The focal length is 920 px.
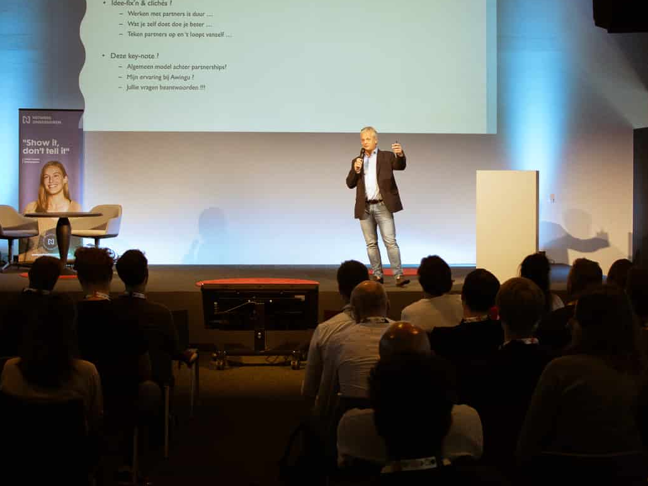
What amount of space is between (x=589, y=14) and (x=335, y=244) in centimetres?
372

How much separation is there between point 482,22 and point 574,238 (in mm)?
2515

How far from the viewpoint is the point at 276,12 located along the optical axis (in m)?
9.25

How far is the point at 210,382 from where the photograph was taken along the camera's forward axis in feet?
20.7

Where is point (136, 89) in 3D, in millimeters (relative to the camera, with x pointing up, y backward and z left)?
(1566, -9349, 1904)

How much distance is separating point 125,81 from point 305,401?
484 cm

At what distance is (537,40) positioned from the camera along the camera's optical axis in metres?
9.65

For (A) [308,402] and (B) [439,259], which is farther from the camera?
(A) [308,402]

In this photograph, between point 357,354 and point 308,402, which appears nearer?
point 357,354

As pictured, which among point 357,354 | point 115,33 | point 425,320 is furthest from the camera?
point 115,33

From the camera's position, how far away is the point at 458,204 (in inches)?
384

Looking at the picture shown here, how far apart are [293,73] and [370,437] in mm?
7214

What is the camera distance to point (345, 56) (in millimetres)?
9317

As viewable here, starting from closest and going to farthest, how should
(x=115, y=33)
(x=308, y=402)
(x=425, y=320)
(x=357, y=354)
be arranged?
1. (x=357, y=354)
2. (x=425, y=320)
3. (x=308, y=402)
4. (x=115, y=33)

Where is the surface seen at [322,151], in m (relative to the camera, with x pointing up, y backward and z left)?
(0.97, -9.74, 0.01)

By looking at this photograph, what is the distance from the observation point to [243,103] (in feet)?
30.6

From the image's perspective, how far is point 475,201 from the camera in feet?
31.4

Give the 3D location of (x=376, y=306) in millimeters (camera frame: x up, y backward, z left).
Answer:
(-242, -3556, -202)

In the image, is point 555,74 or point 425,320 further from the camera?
point 555,74

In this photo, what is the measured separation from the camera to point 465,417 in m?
2.43

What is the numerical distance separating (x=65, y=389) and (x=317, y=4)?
22.5ft

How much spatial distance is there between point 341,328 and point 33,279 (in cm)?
170

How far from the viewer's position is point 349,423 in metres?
2.52
